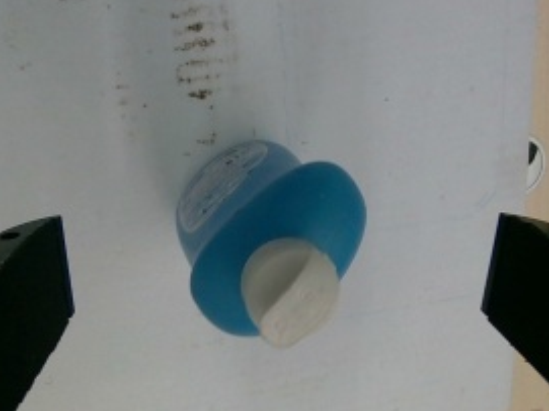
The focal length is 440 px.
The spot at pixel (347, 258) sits 7.1in from the camera.
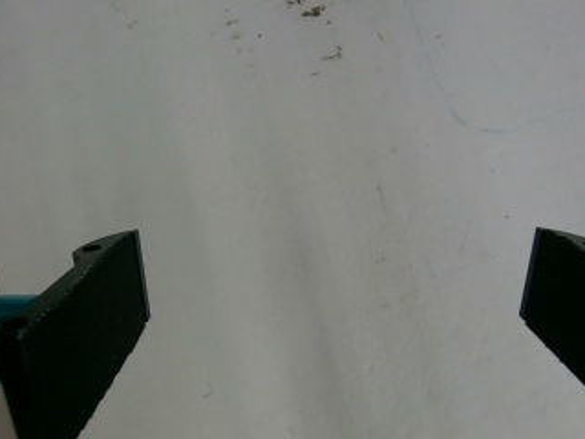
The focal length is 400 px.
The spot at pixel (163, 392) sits 9.1in from the camera.
